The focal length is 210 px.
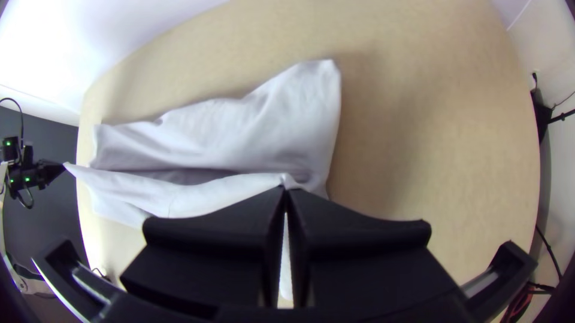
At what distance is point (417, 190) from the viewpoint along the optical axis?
0.565ft

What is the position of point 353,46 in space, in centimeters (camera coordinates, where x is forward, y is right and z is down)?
(21.4, 7.7, -10.4)

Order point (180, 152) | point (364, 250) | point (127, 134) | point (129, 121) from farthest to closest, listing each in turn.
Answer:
point (129, 121)
point (127, 134)
point (180, 152)
point (364, 250)

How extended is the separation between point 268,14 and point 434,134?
264mm

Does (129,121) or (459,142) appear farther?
(129,121)

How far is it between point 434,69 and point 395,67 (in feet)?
0.17

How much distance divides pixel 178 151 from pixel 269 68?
0.15 metres

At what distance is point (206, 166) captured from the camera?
8.49 inches

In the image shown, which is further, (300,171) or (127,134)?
(127,134)

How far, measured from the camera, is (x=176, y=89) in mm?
288

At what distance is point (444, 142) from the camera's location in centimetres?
16.9

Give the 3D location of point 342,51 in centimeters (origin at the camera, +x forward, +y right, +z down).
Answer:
(21.7, 6.4, -9.9)

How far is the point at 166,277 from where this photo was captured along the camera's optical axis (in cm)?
2.8

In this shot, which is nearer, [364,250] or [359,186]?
[364,250]

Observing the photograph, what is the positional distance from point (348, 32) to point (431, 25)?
0.380ft

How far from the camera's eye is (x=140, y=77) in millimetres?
335

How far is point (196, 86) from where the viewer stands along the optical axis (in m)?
0.28

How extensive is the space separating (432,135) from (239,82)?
235 mm

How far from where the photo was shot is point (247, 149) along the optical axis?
19.9cm

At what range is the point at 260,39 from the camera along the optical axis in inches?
9.97

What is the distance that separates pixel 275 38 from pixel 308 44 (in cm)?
4.6

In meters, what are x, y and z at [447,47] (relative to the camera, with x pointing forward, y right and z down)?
(0.176, 0.196, -0.109)

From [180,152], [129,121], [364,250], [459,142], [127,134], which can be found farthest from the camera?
[129,121]
